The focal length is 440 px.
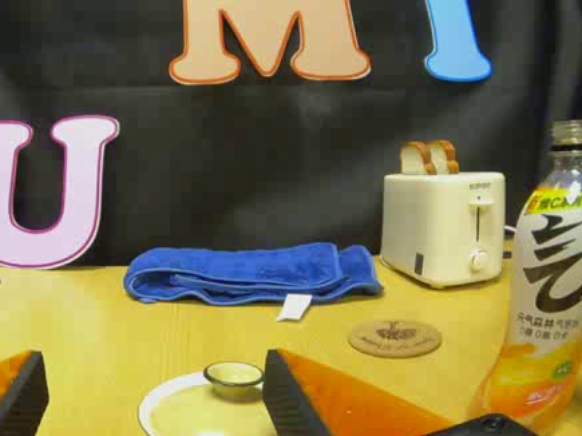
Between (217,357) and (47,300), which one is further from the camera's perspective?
(47,300)

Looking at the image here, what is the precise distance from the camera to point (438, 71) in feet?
2.20

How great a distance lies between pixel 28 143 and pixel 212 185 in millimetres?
321

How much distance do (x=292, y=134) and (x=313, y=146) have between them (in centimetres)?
4.1

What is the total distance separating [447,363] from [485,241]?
22.4 cm

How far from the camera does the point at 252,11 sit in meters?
0.63

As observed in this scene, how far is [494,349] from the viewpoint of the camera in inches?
13.46

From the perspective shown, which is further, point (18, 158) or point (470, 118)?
point (470, 118)

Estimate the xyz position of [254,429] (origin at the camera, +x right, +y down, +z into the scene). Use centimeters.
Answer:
(-0.7, 9.0, 14.3)

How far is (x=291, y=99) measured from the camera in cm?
65.9

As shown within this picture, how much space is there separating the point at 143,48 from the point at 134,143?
0.598 feet

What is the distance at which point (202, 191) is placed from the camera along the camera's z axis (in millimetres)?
662

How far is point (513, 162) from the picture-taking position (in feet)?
2.24

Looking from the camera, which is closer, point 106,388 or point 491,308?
point 106,388

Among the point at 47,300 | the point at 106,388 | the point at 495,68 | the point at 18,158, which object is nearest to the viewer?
the point at 106,388

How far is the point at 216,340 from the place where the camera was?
383 millimetres

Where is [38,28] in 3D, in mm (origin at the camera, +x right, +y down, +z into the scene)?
(-420, -373, 574)

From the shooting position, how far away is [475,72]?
26.41 inches

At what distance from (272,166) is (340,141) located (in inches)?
4.77

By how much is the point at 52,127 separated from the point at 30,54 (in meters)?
0.16

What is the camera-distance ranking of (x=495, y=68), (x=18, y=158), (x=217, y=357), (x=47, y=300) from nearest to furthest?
(x=217, y=357), (x=47, y=300), (x=18, y=158), (x=495, y=68)

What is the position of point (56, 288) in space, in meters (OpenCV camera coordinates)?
(-0.301, 0.115, 0.500)

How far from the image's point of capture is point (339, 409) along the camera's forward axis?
113 mm
